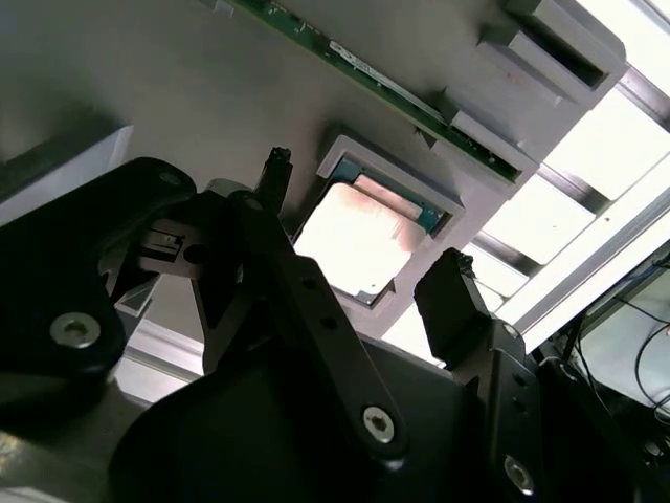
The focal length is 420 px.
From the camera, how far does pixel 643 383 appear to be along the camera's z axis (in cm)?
126.8

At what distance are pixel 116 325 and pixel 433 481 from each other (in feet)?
0.179

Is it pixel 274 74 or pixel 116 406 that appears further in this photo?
pixel 274 74

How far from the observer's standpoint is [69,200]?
8.1cm

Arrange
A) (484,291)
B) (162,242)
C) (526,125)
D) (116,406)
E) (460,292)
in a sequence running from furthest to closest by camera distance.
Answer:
(484,291) > (526,125) > (460,292) > (162,242) > (116,406)

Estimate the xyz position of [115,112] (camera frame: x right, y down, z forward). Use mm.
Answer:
(-81, -51, 154)

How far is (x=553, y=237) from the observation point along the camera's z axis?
0.187 metres

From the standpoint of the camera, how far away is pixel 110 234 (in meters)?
0.078

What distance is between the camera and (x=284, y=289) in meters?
0.083

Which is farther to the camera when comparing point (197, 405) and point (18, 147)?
point (18, 147)

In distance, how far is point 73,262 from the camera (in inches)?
2.72

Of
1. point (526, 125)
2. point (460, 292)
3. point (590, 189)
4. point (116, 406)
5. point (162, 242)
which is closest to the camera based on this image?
point (116, 406)

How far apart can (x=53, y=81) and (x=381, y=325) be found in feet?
0.557

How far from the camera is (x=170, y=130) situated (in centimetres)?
15.7

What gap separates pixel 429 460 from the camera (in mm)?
67

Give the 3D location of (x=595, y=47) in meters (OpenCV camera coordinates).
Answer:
(0.075, -0.058, 0.118)

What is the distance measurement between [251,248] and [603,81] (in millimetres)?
114

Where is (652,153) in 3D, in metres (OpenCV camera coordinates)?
(0.129, -0.039, 0.165)

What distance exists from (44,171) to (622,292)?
1279 millimetres

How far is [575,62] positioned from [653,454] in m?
2.009

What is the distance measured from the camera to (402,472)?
0.202ft

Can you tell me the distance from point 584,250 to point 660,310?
1.203 m

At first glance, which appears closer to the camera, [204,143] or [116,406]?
[116,406]
